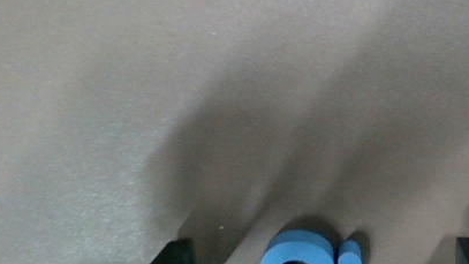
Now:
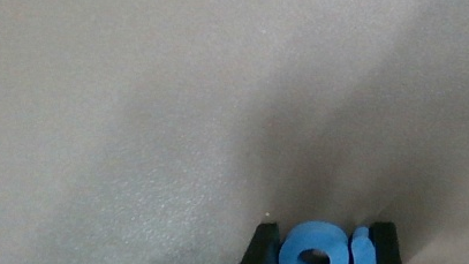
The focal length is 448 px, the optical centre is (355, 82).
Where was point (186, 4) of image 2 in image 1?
[126, 2]
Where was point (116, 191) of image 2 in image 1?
[55, 206]
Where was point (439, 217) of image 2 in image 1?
[404, 228]
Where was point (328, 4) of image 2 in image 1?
[285, 3]
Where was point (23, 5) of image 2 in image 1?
out of view
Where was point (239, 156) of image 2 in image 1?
[189, 167]
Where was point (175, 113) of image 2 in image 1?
[118, 122]
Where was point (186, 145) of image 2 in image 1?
[131, 156]
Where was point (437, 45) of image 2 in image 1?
[402, 49]
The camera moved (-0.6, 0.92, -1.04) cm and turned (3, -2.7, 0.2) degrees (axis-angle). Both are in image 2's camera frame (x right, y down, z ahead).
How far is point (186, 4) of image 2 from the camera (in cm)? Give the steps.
Same point in image 1: (126, 2)
Lens distortion: small
Without the rotation = (126, 2) rotated by (-3, 2.7, -0.2) degrees = (153, 28)
Disparity in x = 153 - 186 = -33 px
Pixels from centre = 153 - 355 = -202 px
Depth = (focal length × move right - pixels from centre × move ahead) / disparity = (448 × (-0.6) - (-202) × (-1.04)) / (-33) = (-268.8 - 210.08) / (-33) = -478.88 / (-33) = 14.5 cm
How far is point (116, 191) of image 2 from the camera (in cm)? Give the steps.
Same point in image 1: (55, 206)
Lens distortion: small
Without the rotation = (55, 206) rotated by (-3, 2.7, -0.2) degrees = (81, 229)
Disparity in y = 229 - 191 = 38 px
Pixels from centre = 229 - 82 = 147 px
Depth = (focal length × move down - pixels from centre × move ahead) / disparity = (448 × 0.92 - 147 × (-1.04)) / 38 = (412.16 - (-152.88)) / 38 = 565.04 / 38 = 14.9 cm
